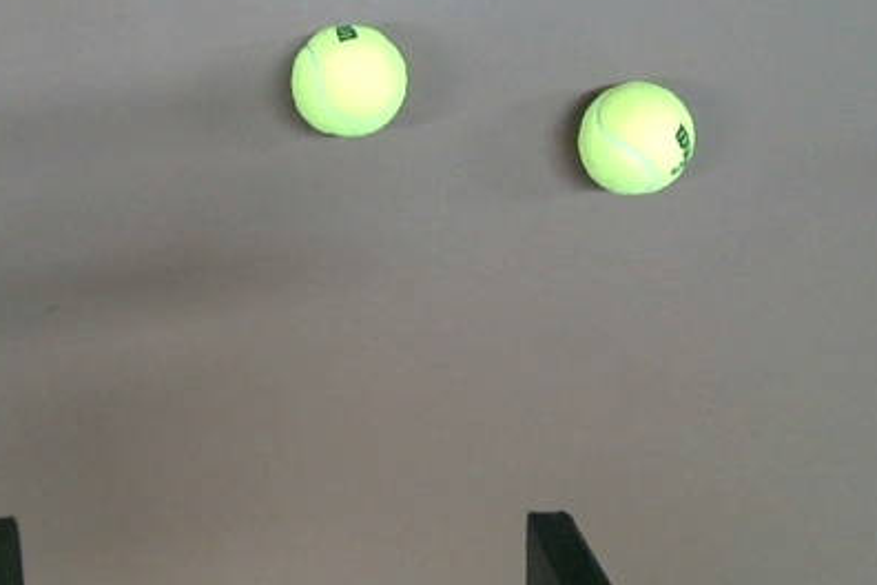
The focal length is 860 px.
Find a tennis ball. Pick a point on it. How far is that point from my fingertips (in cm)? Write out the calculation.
Where the fingertips would meet: at (274, 528), depth ≈ 16.4 cm
Tennis ball: at (638, 129), depth ≈ 49.8 cm
Ahead = object depth - fingertip depth = 49.8 - 16.4 = 33.4 cm
Right of the fingertips ≈ 19.0 cm
Down from the fingertips ≈ -11.0 cm
Straight-line distance = sqrt(ahead^2 + right^2 + down^2) = sqrt(33.4^2 + 19.0^2 + (-11.0)^2) = 40.0 cm
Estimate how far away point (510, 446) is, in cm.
61.4
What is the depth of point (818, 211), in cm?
57.2
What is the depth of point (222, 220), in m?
0.57
